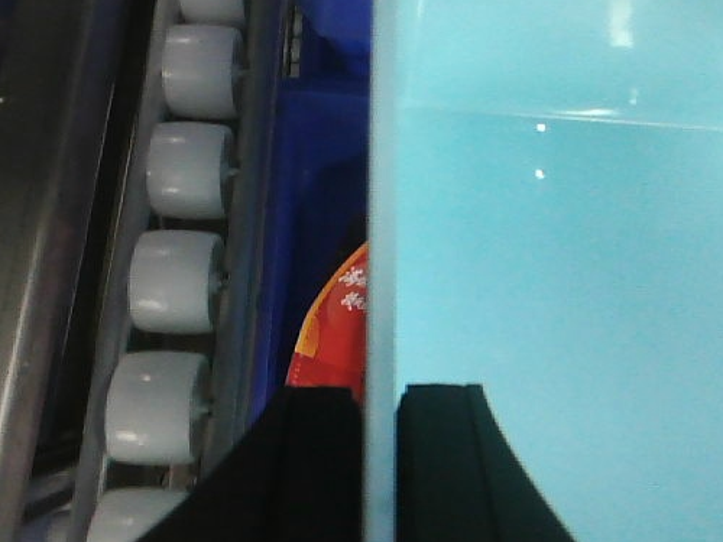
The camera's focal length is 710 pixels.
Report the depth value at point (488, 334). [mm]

213 mm.

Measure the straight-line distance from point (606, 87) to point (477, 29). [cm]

5 cm.

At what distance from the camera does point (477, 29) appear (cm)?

21 cm.

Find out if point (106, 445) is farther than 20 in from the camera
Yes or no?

No.

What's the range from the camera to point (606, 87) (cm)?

22 cm.

